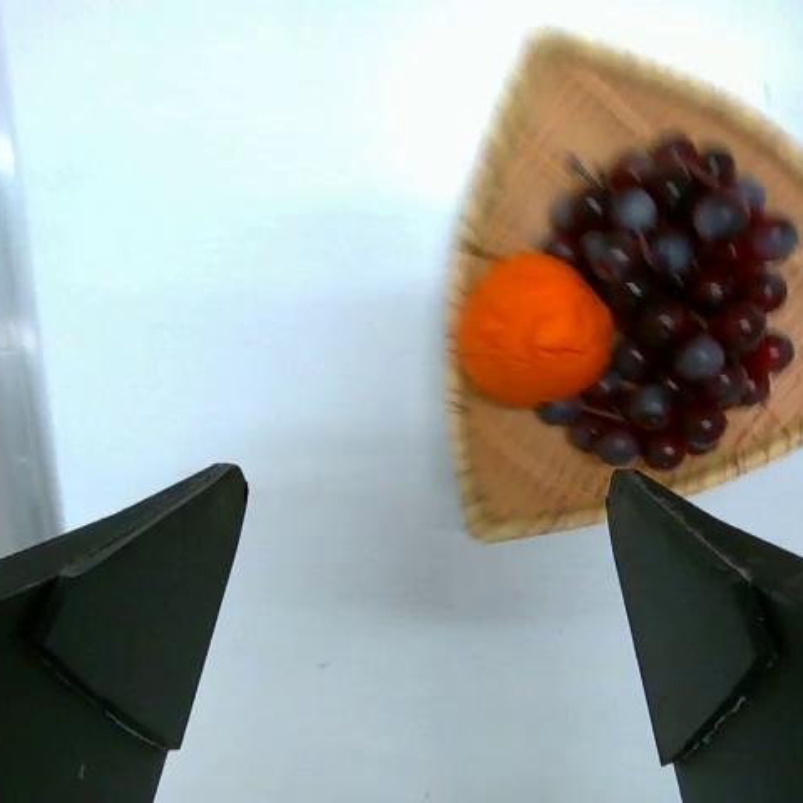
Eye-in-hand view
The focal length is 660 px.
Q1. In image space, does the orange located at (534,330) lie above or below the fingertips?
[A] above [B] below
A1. A

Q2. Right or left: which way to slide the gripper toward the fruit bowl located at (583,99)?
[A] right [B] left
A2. A

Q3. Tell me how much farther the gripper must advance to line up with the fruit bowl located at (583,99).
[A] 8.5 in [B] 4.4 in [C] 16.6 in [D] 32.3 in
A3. A

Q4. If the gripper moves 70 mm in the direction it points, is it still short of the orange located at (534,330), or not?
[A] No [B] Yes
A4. B

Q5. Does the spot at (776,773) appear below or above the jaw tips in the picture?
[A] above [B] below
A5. B

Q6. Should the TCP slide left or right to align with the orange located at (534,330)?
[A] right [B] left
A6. A

